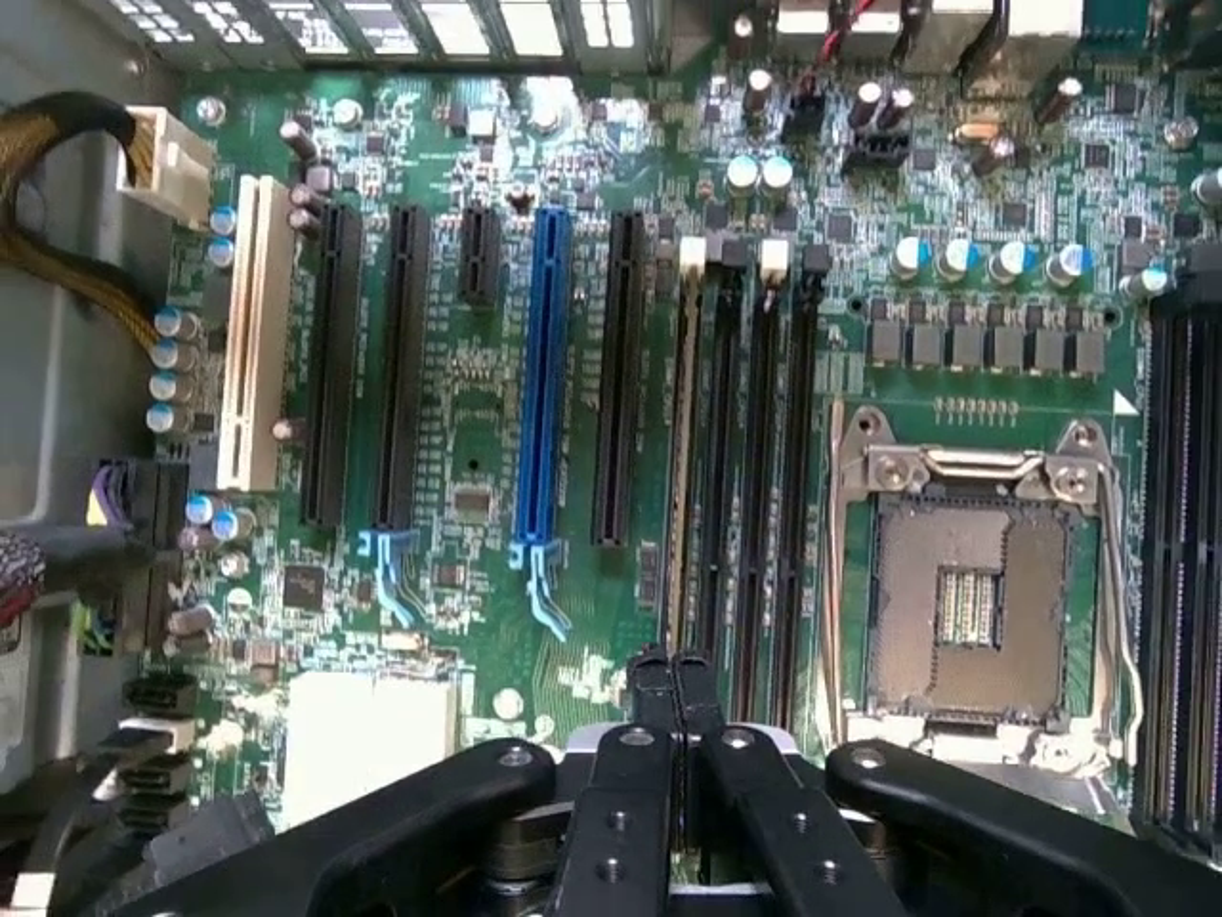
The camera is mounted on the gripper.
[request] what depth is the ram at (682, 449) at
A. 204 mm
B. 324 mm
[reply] A
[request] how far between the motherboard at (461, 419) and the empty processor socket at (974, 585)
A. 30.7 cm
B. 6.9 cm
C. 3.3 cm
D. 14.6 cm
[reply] D
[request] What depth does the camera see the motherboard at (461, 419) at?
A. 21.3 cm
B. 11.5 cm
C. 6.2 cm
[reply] A
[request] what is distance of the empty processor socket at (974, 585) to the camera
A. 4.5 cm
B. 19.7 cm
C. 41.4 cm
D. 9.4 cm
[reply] B
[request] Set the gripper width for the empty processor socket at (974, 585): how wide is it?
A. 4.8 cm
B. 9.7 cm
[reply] A
